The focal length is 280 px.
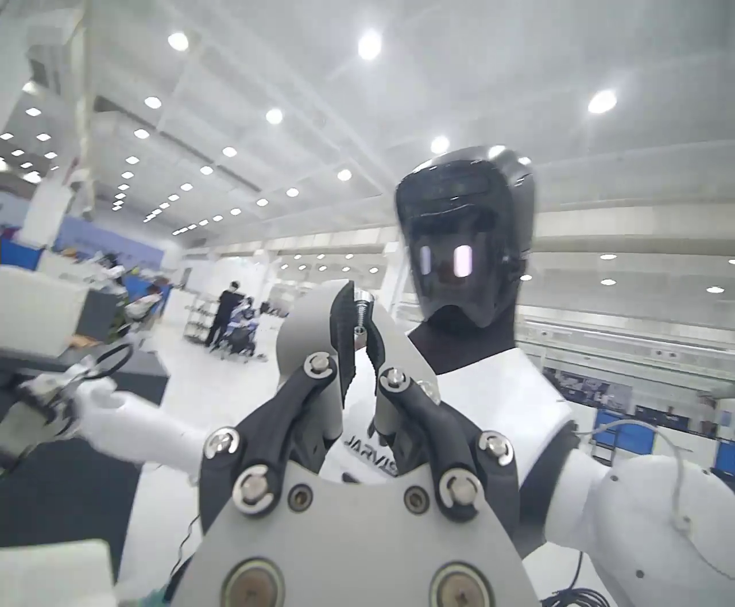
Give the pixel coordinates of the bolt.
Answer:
[361,319]

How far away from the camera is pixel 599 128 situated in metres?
2.924

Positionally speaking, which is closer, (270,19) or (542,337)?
(270,19)

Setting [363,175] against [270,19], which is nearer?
[270,19]

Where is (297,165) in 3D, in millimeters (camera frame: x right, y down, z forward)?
(-1137, -2652, 5097)

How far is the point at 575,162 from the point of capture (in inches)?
134.75

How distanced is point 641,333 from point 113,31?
9.795 metres

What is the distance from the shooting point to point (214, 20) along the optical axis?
9.643ft

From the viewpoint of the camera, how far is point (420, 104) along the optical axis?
3343 millimetres

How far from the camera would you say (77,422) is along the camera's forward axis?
369 mm

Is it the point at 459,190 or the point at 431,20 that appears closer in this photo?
the point at 459,190

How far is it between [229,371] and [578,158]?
19.409 feet

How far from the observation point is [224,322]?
5255mm

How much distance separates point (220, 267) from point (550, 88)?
6.842 meters

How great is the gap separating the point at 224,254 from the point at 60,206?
337.9cm

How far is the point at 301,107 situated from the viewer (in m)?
3.828

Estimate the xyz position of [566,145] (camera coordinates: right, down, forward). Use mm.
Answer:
(2613, -2019, 3259)

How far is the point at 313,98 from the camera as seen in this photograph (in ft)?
11.859
